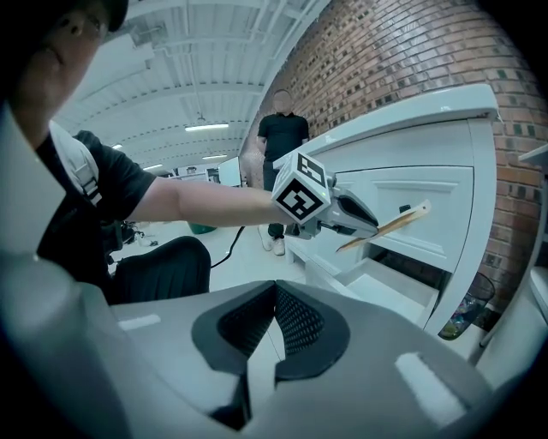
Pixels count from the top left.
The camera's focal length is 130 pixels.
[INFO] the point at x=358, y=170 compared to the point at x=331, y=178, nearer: point at x=331, y=178
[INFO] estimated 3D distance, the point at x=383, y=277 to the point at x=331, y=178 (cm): 38.5
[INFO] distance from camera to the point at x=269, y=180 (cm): 115.0
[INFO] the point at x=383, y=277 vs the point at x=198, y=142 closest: point at x=383, y=277
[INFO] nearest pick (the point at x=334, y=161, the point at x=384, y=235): point at x=384, y=235
